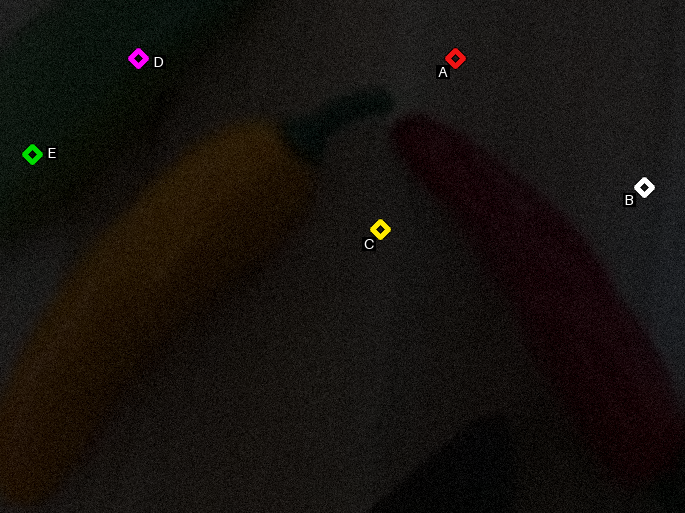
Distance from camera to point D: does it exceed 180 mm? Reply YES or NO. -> NO
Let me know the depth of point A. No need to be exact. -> 114 mm
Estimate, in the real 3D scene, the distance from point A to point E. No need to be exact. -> 53 mm
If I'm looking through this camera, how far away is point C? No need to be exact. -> 113 mm
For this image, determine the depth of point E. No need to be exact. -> 110 mm
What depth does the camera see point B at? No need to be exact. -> 108 mm
